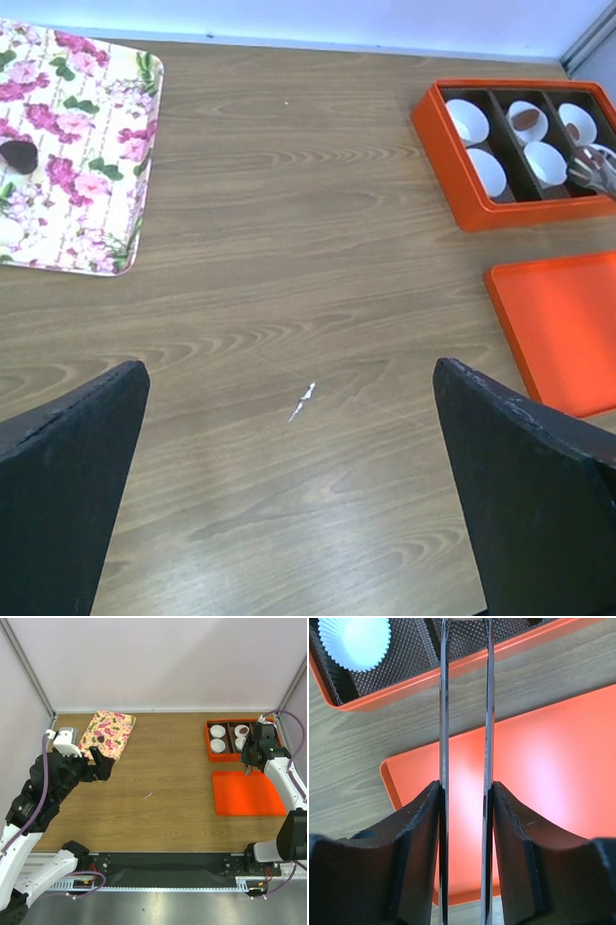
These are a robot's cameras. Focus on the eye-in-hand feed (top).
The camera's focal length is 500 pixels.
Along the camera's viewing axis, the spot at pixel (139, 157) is 532 mm out.
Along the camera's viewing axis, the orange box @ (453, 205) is 645 mm out.
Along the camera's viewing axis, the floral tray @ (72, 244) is 471 mm out.
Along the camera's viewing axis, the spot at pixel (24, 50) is 539 mm out.
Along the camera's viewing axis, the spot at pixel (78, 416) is 103 mm out.
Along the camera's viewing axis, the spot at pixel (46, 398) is 417 mm out.
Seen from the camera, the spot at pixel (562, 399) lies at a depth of 587 mm.
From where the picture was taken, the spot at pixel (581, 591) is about 77 mm away.
